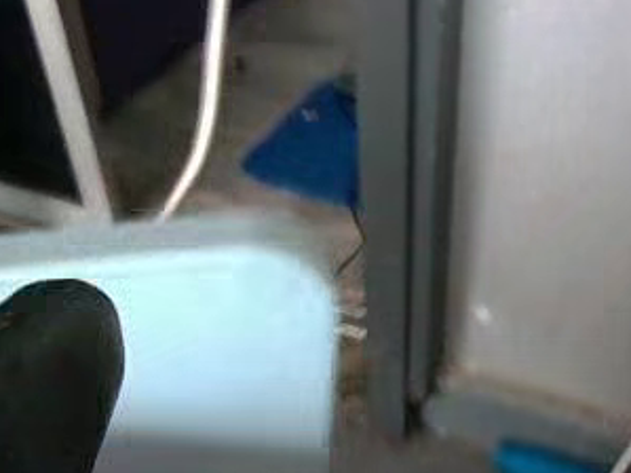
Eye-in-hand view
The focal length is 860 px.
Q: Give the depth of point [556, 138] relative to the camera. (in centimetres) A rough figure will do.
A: ~75cm
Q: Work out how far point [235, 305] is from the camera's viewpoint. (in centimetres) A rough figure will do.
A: ~32cm
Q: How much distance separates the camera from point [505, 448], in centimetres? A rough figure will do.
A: ~93cm
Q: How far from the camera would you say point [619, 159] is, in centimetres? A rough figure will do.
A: ~73cm
